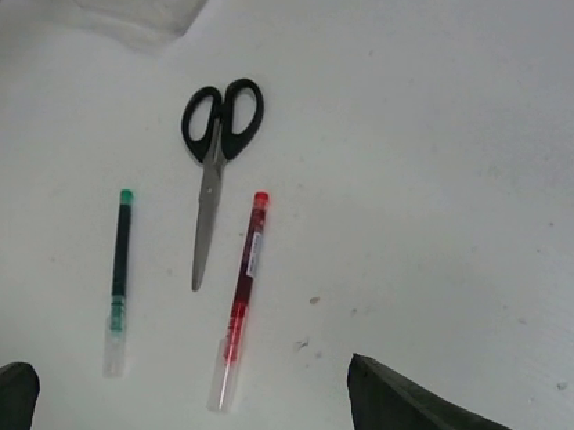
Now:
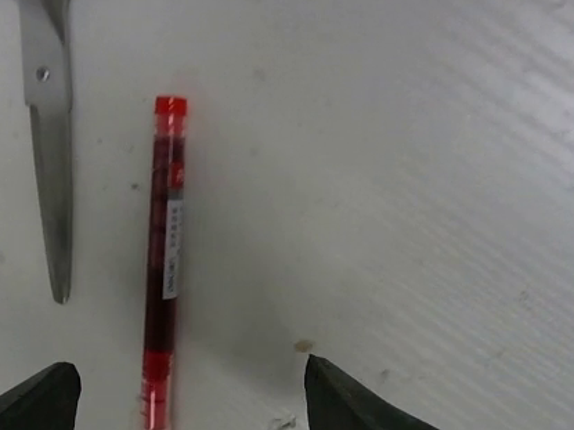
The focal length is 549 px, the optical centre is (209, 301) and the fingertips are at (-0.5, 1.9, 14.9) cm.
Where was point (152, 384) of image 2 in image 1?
[235, 319]
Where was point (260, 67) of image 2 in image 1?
[301, 182]
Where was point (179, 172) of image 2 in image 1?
[261, 221]
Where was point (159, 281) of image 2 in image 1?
[245, 267]
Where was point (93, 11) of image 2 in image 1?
[234, 170]
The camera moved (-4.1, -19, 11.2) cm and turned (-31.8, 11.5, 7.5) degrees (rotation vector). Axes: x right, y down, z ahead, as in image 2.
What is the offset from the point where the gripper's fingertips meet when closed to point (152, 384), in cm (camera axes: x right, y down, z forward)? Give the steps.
Match in image 1: (235, 319)
Lens distortion: small
Corrected for the turn = (235, 319) rotated by (31.8, -11.5, -7.5) degrees = (96, -13)
Parallax in y = -13 - 384 = -397 px
Pixels from centre = -13 - 301 = -314 px
Depth = (focal length * move down - pixels from centre * move ahead) / parallax = (549 * (-19) - (-314) * 11.2) / (-397) = (-10431 - (-3516.8)) / (-397) = -6914.2 / (-397) = 17.4 cm
Right of the camera = (x - centre x) * depth / focal length = (152 - 209) * 17.4 / 549 = -1.8 cm
Down from the camera = (y - centre y) * depth / focal length = (384 - 301) * 17.4 / 549 = 2.6 cm
From the fingertips = (right, down, depth) - fingertips = (-1.8, 2.6, 17.4) - (-0.5, 1.9, 14.9) = (-1.3, 0.7, 2.5) cm
Between the fingers? no
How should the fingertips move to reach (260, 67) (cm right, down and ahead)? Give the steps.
Match in image 1: (301, 182)
Lens distortion: small
Corrected for the turn = (301, 182) rotated by (31.8, -11.5, -7.5) degrees = (153, -233)
Parallax in y = -233 - 67 = -300 px
Pixels from centre = -233 - 301 = -534 px
Depth = (focal length * move down - pixels from centre * move ahead) / parallax = (549 * (-19) - (-534) * 11.2) / (-300) = (-10431 - (-5980.8)) / (-300) = -4450.2 / (-300) = 14.8 cm
Right of the camera = (x - centre x) * depth / focal length = (260 - 209) * 14.8 / 549 = 1.4 cm
Down from the camera = (y - centre y) * depth / focal length = (67 - 301) * 14.8 / 549 = -6.3 cm
From the fingertips = (right, down, depth) - fingertips = (1.4, -6.3, 14.8) - (-0.5, 1.9, 14.9) = (1.9, -8.2, -0.1) cm
Between the fingers? no
